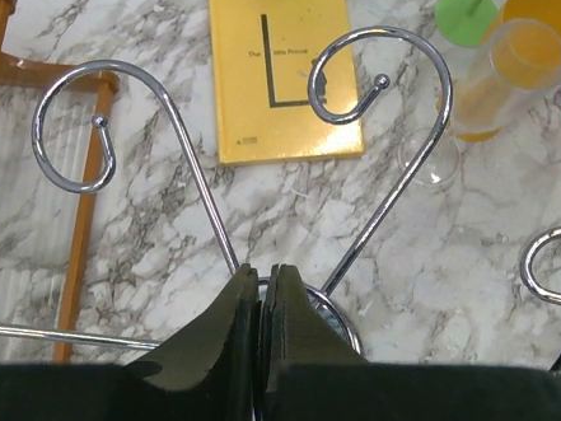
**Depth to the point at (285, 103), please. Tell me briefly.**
Approximately 51.8 centimetres.

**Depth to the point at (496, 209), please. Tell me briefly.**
Approximately 51.3 centimetres.

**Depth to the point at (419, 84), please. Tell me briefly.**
Approximately 54.1 centimetres.

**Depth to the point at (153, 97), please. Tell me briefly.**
Approximately 53.3 centimetres.

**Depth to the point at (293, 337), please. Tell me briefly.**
Approximately 8.9 centimetres.

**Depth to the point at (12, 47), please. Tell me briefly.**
Approximately 54.3 centimetres.

